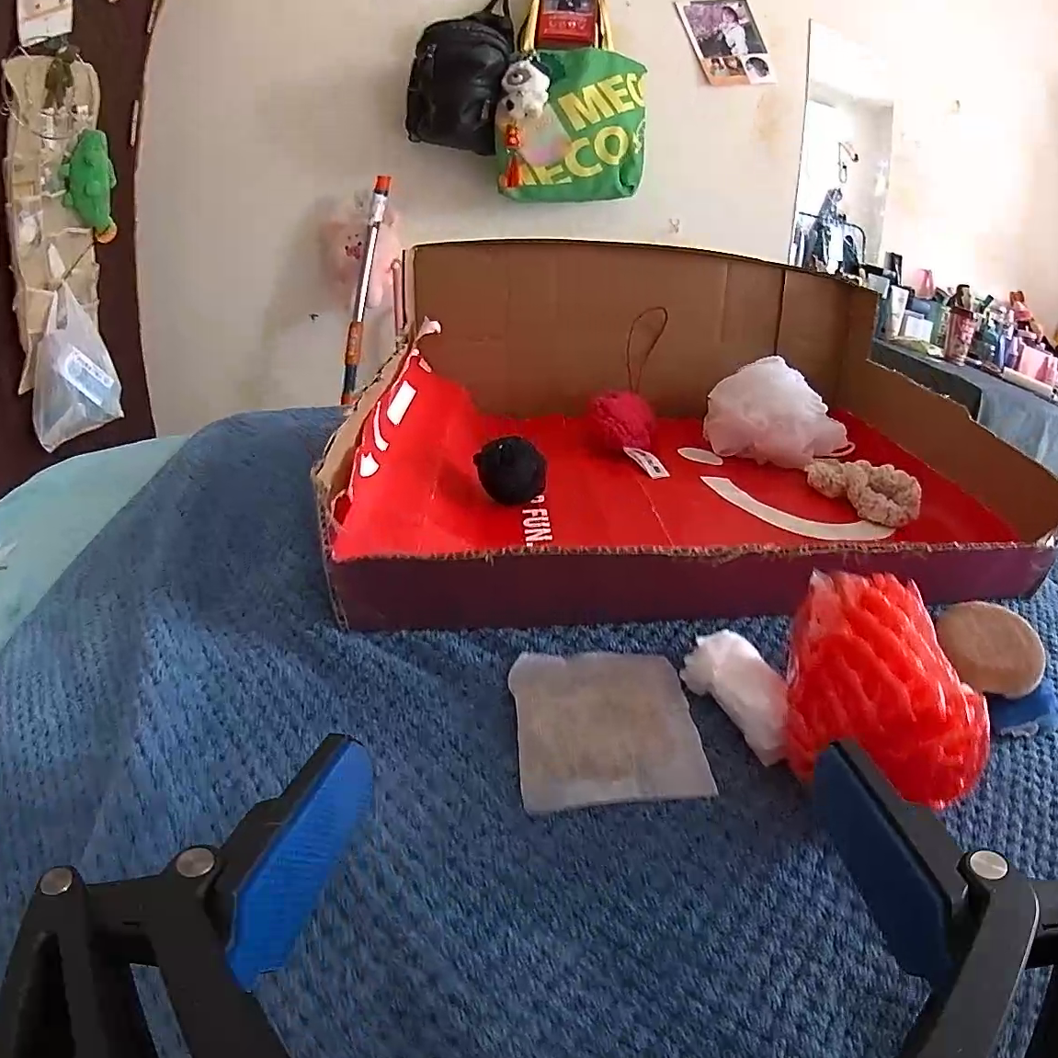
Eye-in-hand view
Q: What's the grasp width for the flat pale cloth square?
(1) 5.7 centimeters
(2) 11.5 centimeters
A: (1)
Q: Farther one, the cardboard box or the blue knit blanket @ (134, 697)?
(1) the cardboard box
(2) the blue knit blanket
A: (1)
